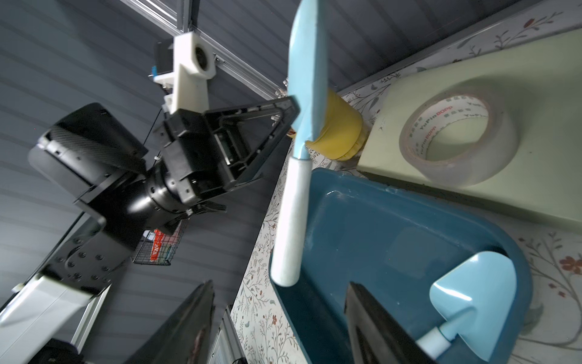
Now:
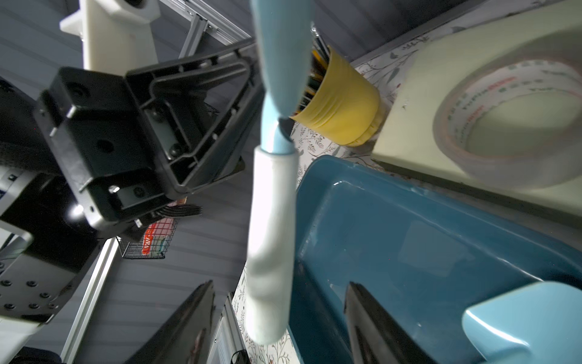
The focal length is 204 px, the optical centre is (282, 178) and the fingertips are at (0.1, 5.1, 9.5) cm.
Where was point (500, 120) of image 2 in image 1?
[448, 137]
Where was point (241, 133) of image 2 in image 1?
[271, 151]
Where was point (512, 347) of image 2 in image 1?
[465, 307]
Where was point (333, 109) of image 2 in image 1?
[325, 130]
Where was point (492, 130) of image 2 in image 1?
[443, 144]
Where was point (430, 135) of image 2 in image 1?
[397, 149]
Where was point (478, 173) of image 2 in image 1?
[432, 175]
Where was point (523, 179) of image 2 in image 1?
[462, 177]
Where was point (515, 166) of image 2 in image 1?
[452, 167]
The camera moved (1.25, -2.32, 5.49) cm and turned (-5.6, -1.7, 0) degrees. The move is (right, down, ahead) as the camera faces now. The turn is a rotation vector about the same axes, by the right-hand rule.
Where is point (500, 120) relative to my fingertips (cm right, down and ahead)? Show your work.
Same point in image 1: (448, 137)
Lens distortion: small
Corrected for the turn = (448, 137) rotated by (5.6, 1.7, 0) degrees = (463, 114)
Parallax in x = 463 - 500 = -37 px
Pixels from centre = 463 - 282 = 181 px
Depth = (focal length * move right - pixels from centre * move ahead) / parallax = (204 * 1.25 - 181 * 5.49) / (-37) = (255 - 993.69) / (-37) = -738.69 / (-37) = 20.0 cm
Right of the camera: about 21.5 cm
Down from the camera: about -5.3 cm
Offset = (right, down, depth) - fingertips = (21.5, -5.3, 20.0) - (0.1, 5.1, 9.5) = (21.4, -10.4, 10.5) cm
Between the fingers? no
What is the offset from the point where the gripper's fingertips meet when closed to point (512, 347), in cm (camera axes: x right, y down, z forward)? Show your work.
Same point in image 1: (465, 307)
Lens distortion: small
Corrected for the turn = (465, 307) rotated by (5.6, 1.7, 0) degrees = (466, 284)
Parallax in y = 284 - 347 = -63 px
Pixels from centre = 284 - 178 = 106 px
Depth = (focal length * move down - pixels from centre * move ahead) / parallax = (204 * (-2.32) - 106 * 5.49) / (-63) = (-473.28 - 581.94) / (-63) = -1055.22 / (-63) = 16.7 cm
Right of the camera: about 18.9 cm
Down from the camera: about 12.9 cm
Offset = (right, down, depth) - fingertips = (18.9, 12.9, 16.7) - (0.1, 5.1, 9.5) = (18.8, 7.8, 7.2) cm
Between the fingers? no
